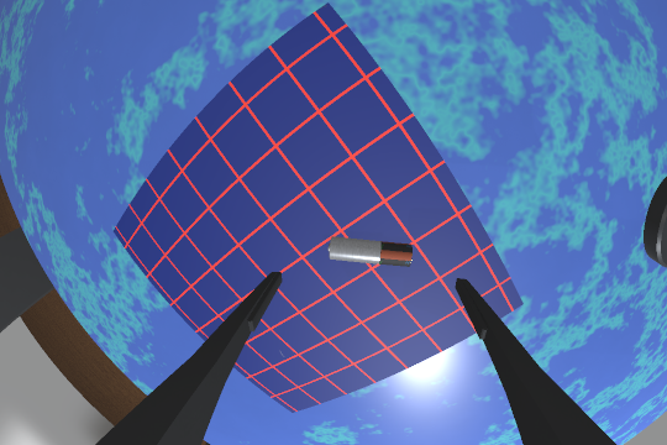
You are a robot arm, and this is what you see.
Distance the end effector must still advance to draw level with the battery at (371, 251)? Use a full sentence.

Counting only the direction the gripper points, the battery at (371, 251) is ahead of the jaw tips by 4.9 centimetres.

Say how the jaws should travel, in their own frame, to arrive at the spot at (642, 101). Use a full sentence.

In gripper coordinates, the offset from the fingertips to the spot at (642, 101) is 21.4 centimetres right, 10.8 centimetres up and 5.7 centimetres forward.

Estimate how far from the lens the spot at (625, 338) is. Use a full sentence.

In this image, the depth of the spot at (625, 338) is roughly 23.2 centimetres.

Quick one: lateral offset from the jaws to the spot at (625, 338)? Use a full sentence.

The left-right offset of the spot at (625, 338) with respect to the end effector is 28.9 centimetres right.

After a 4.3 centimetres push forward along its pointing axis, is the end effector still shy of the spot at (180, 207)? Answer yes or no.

Yes.

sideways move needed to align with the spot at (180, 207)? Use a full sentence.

The lateral shift required before the jaws line up with the spot at (180, 207) is 13.7 centimetres left.

